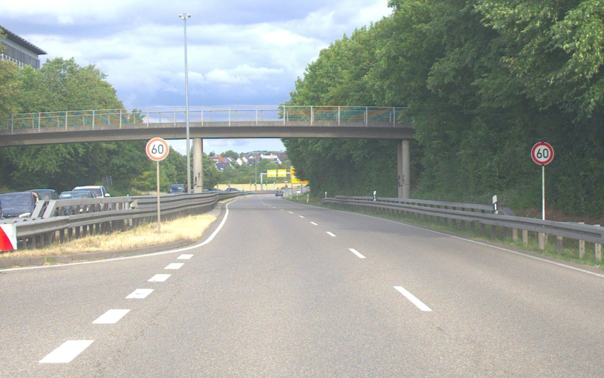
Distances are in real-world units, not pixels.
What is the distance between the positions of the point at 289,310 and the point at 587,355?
4613mm

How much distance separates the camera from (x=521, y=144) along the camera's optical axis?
52.0 m

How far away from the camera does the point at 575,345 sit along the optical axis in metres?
12.6

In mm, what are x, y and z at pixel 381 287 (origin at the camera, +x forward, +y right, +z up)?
(19506, 1158, -1422)

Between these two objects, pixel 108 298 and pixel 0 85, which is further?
pixel 0 85

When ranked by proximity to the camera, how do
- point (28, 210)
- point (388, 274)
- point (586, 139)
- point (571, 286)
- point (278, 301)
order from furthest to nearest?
point (586, 139) → point (28, 210) → point (388, 274) → point (571, 286) → point (278, 301)

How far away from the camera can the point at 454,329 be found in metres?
13.9

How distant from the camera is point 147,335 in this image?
1318cm

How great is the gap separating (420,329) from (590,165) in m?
30.8

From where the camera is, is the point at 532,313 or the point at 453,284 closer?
the point at 532,313

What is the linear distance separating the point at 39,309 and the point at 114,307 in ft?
2.87

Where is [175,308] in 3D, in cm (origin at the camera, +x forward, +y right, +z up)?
(1600, -152, -142)

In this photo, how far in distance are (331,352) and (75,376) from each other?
8.31 ft

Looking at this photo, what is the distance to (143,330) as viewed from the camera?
13.5 meters

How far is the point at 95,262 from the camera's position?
24018mm

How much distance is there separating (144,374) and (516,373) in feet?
9.71

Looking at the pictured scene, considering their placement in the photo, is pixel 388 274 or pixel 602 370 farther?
pixel 388 274

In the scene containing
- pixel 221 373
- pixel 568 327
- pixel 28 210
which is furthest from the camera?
pixel 28 210

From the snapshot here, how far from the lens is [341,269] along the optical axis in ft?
76.7

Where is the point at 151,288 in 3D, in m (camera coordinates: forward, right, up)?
(18.61, -2.11, -1.38)

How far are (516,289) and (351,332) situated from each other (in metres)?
6.33

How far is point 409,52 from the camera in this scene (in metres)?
66.0

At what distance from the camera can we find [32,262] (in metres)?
23.2
